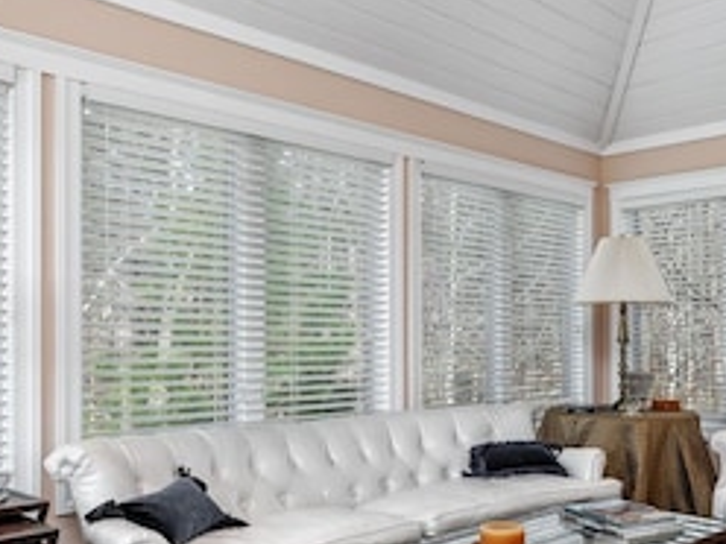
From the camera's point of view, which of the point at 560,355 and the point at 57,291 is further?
the point at 560,355

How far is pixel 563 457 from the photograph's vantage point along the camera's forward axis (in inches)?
155

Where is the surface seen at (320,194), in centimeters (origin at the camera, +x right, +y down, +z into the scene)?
(-18, -37, 419)

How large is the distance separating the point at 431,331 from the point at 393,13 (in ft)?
5.65

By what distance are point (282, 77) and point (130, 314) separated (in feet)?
4.43

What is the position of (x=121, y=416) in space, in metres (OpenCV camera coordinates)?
(-0.97, 0.61, 3.45)

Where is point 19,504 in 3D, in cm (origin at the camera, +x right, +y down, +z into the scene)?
(-109, 77, 272)

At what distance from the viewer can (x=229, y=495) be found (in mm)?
3219

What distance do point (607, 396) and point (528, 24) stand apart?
8.62ft

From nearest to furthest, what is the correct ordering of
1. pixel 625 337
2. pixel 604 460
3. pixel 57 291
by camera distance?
pixel 57 291, pixel 604 460, pixel 625 337

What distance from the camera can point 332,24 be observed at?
4024mm

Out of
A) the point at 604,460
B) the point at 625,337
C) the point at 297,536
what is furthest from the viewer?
the point at 625,337

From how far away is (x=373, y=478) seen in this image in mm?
3677

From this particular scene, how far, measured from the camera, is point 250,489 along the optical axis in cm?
329

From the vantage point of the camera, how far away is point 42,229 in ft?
10.8

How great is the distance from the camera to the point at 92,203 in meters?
3.46

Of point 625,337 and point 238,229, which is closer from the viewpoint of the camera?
point 238,229

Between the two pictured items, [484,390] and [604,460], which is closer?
[604,460]

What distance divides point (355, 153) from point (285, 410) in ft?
4.50

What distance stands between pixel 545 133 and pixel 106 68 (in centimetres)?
282

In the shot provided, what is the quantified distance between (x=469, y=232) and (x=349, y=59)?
1.28m

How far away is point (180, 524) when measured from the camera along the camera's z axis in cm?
271

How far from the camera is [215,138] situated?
383 centimetres
